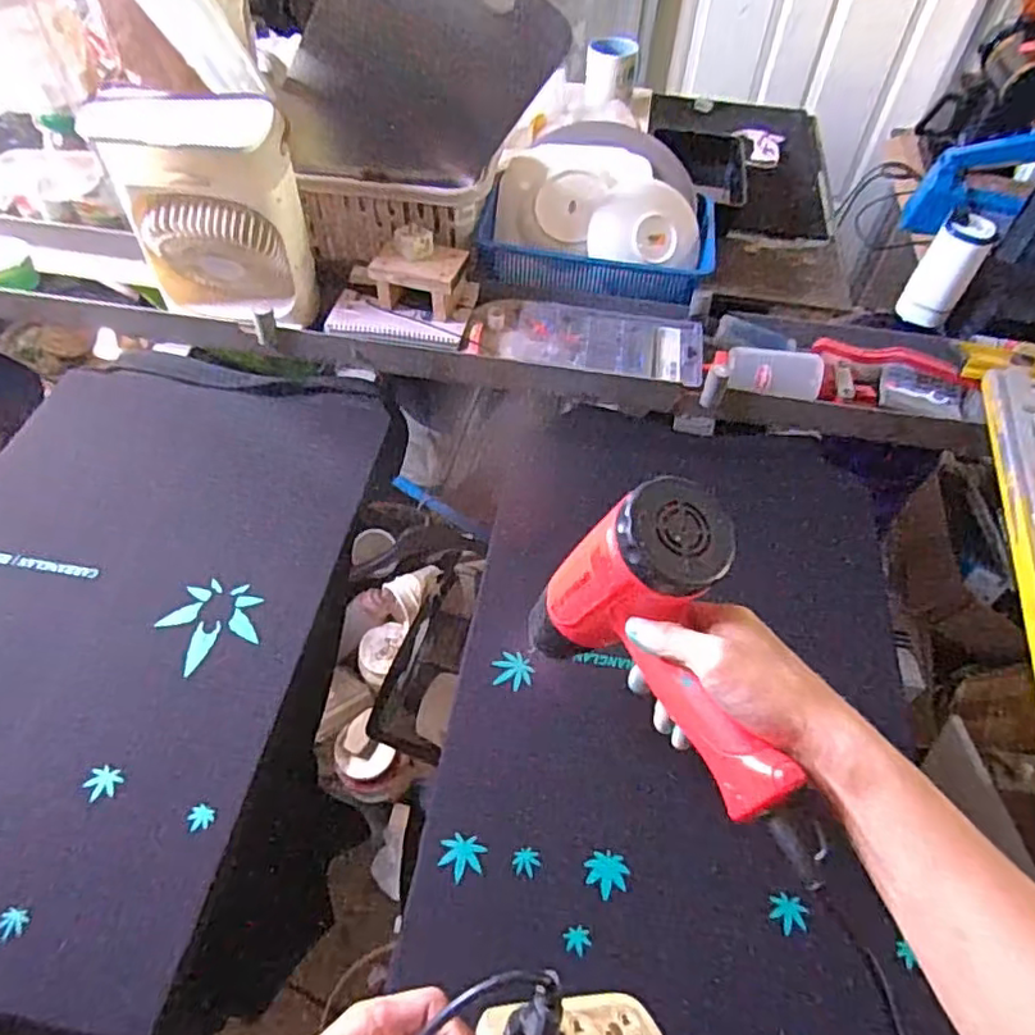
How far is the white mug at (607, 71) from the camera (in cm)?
130.0
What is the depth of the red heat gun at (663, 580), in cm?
44.0
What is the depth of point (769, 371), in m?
0.863
